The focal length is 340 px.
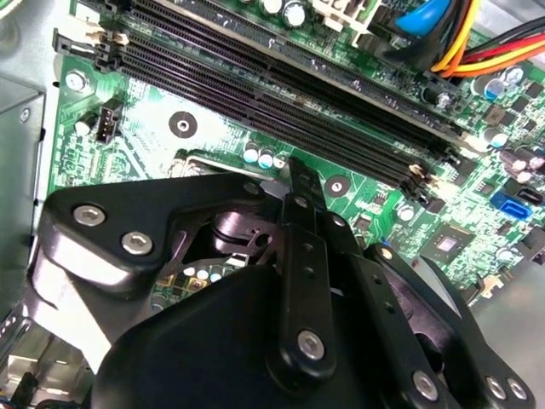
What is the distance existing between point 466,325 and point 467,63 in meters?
0.080

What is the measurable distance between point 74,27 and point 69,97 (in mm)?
37

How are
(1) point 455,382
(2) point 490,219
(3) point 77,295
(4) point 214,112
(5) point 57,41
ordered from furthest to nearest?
(2) point 490,219, (4) point 214,112, (5) point 57,41, (1) point 455,382, (3) point 77,295

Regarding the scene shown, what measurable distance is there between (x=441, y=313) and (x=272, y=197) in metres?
0.066

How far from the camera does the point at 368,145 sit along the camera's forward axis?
14.4cm

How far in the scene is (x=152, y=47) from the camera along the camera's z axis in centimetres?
12.1

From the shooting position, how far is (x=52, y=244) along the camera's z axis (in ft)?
0.225

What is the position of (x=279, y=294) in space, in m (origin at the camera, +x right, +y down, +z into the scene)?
(0.002, 0.021, 0.078)

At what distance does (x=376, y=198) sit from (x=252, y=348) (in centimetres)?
11.5

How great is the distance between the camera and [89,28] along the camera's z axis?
10.7cm

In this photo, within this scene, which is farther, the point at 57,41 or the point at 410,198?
the point at 410,198

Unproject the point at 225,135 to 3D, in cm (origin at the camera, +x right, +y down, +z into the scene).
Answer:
(-2.0, -2.9, 14.5)

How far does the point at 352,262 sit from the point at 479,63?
70 mm

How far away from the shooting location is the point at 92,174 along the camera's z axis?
0.506ft

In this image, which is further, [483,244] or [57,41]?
[483,244]

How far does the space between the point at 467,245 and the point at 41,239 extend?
0.190 metres

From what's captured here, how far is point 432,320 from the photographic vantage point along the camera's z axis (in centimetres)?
10.2

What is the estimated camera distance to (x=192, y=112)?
0.140m

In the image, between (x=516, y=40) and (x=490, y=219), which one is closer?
(x=516, y=40)

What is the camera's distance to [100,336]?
0.065 meters

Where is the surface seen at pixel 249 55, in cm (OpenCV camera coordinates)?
(-0.8, -5.4, 12.3)

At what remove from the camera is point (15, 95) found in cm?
12.9

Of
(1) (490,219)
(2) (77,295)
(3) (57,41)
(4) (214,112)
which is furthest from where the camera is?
(1) (490,219)
